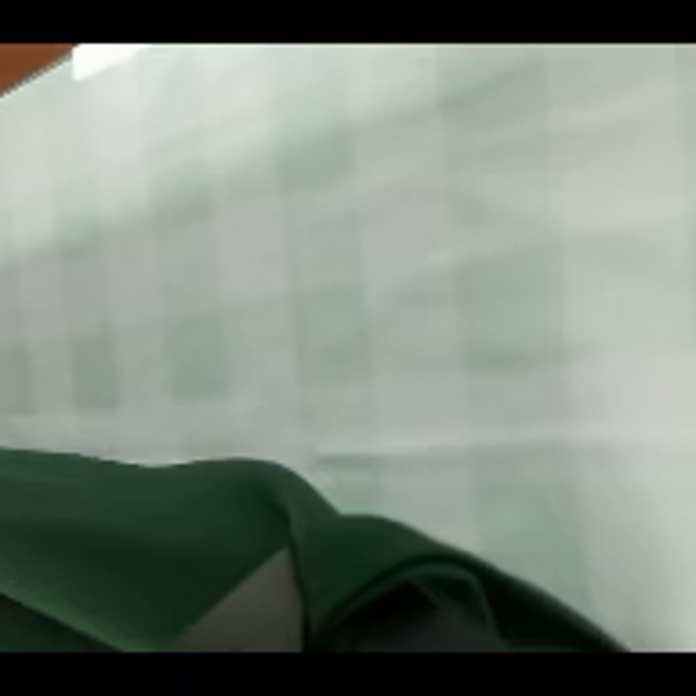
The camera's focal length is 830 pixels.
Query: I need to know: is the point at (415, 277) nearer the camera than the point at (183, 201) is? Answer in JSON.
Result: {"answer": true}
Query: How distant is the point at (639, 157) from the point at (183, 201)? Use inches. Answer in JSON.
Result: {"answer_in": 7.9}
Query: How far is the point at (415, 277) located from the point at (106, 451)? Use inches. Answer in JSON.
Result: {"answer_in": 8.0}
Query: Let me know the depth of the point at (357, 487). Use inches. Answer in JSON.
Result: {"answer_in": 13.0}
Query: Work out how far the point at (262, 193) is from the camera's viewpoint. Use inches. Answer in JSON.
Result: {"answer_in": 13.8}
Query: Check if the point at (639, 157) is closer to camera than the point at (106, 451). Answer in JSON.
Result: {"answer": true}
